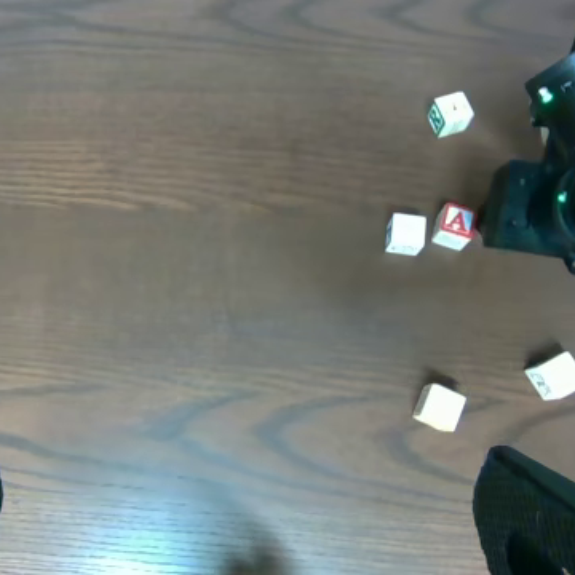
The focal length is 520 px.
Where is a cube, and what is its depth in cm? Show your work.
Location: (556, 376)
Edge pixels: (549, 360), (566, 395)
Size in the image = sqrt((566 - 549)^2 + (395 - 360)^2) = 39 px
Actual size ≈ 3.2 cm
Distance from the camera = focal length * actual size / size in the image = 520 * 3.2 / 39 = 42.7 cm
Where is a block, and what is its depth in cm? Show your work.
Location: (443, 401)
Edge pixels: (418, 399), (458, 415)
Size in the image = sqrt((458 - 418)^2 + (415 - 399)^2) = 43 px
Actual size ≈ 3.4 cm
Distance from the camera = focal length * actual size / size in the image = 520 * 3.4 / 43 = 41.1 cm
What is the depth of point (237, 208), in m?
0.529
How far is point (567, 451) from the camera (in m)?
0.446
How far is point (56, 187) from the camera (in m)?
0.549
